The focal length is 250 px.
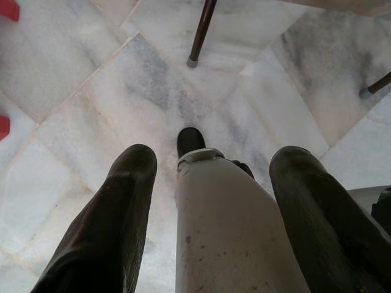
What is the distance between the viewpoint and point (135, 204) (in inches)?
2.70

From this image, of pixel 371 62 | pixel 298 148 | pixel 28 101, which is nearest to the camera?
pixel 298 148

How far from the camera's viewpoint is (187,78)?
61.6 centimetres

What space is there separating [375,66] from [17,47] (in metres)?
0.898

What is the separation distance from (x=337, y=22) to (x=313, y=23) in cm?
6.4

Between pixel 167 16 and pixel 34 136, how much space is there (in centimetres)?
43.3

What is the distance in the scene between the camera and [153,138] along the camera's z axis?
0.618 metres

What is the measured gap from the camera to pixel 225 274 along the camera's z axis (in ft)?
0.314

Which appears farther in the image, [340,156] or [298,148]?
[340,156]

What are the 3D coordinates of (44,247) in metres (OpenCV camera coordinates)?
(-0.377, 0.248, 0.610)

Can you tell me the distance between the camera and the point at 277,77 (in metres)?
0.636

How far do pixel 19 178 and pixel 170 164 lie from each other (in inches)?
14.39

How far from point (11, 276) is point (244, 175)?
2.350 ft

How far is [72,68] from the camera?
59.5 centimetres

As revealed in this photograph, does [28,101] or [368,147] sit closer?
[28,101]

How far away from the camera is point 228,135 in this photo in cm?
63.4

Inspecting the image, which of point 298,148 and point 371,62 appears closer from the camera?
point 298,148

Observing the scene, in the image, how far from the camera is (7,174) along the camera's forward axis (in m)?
0.596

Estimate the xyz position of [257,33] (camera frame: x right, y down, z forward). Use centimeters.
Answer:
(15.4, -28.6, 62.4)

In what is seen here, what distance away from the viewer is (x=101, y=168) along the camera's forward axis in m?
0.611

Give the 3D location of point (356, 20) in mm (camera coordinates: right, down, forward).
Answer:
(411, -329, 639)

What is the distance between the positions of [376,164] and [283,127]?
0.908 feet

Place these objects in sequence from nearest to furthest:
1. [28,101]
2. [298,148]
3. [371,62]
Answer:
[298,148] < [28,101] < [371,62]
